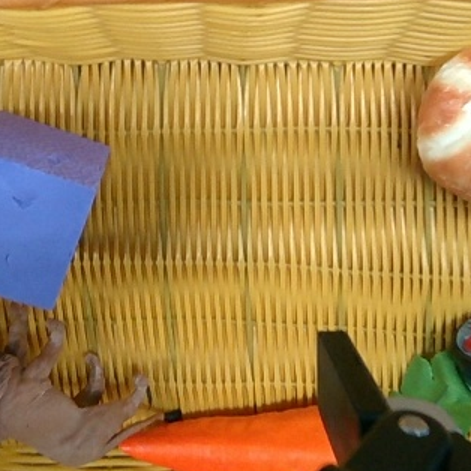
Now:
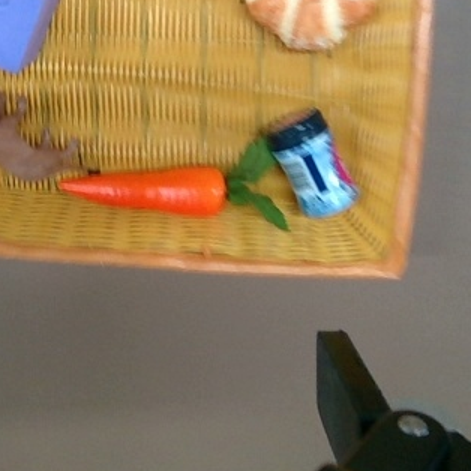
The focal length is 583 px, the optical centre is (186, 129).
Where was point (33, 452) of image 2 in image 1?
out of view
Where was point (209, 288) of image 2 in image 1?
out of view
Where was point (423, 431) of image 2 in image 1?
on the gripper
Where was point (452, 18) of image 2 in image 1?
out of view
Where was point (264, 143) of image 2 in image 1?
[450, 365]
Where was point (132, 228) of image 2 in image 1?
out of view
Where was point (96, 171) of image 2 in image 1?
[176, 414]
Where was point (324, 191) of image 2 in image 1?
out of view
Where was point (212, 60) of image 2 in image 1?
[353, 236]
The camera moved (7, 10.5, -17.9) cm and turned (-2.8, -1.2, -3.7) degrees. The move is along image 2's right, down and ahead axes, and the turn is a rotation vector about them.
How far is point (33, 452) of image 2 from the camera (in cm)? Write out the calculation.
Same point in image 1: out of view, so can't triangulate
Depth by eye ≈ 57.1 cm
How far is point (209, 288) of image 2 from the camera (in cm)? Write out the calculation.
Same point in image 1: out of view, so can't triangulate
Depth by eye ≈ 52.9 cm
